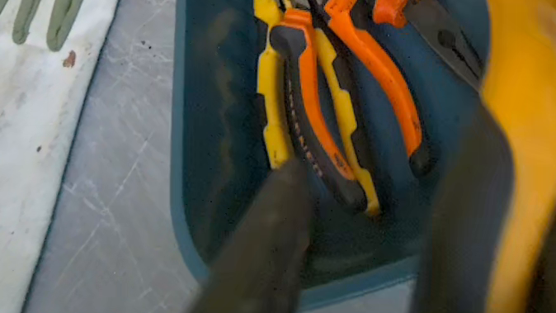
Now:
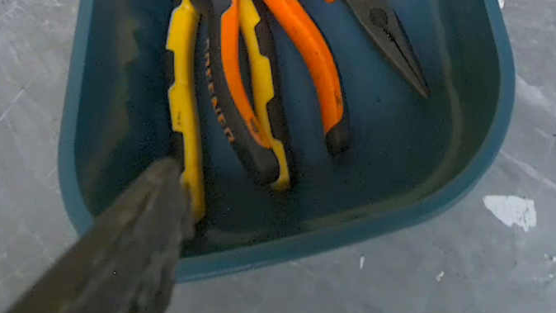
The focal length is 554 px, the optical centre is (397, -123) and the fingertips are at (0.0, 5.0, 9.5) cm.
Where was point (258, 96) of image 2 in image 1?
[342, 129]
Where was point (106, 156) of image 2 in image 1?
[214, 203]
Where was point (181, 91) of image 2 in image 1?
[275, 131]
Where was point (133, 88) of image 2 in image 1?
[233, 134]
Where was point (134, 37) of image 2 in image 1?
[229, 86]
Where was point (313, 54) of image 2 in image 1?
[389, 81]
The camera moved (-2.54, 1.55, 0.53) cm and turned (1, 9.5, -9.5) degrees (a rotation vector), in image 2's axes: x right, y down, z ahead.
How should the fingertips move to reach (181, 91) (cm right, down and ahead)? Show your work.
In image 1: (275, 131)
Lens distortion: small
Without the rotation = (275, 131) rotated by (-1, -9.5, 9.5) degrees = (128, 125)
Shift in x = 128 − 181 = -53 px
Pixels from centre = 128 − 397 = -269 px
Depth = (focal length × move right − pixels from centre × move ahead) / shift = (554 × (-2.54) − (-269) × 0.53) / (-53) = (-1407.16 − (-142.57)) / (-53) = -1264.59 / (-53) = 23.9 cm
Right of the camera ≈ -9.4 cm
Down from the camera ≈ 8.7 cm
From the fingertips = (right, down, depth) − fingertips = (-9.4, 8.7, 23.9) − (0.0, 5.0, 9.5) = (-9.4, 3.7, 14.4) cm
Between the fingers? no
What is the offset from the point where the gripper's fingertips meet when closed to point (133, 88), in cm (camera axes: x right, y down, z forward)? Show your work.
In image 1: (233, 134)
Lens distortion: small
Without the rotation = (233, 134) rotated by (-1, -9.5, 9.5) degrees = (80, 124)
Shift in x = 80 − 133 = -53 px
Pixels from centre = 80 − 397 = -317 px
Depth = (focal length × move right − pixels from centre × move ahead) / shift = (554 × (-2.54) − (-317) × 0.53) / (-53) = (-1407.16 − (-168.01)) / (-53) = -1239.15 / (-53) = 23.4 cm
Right of the camera ≈ -11.2 cm
Down from the camera ≈ 8.4 cm
From the fingertips = (right, down, depth) − fingertips = (-11.2, 8.4, 23.4) − (0.0, 5.0, 9.5) = (-11.2, 3.4, 13.9) cm
Between the fingers? no
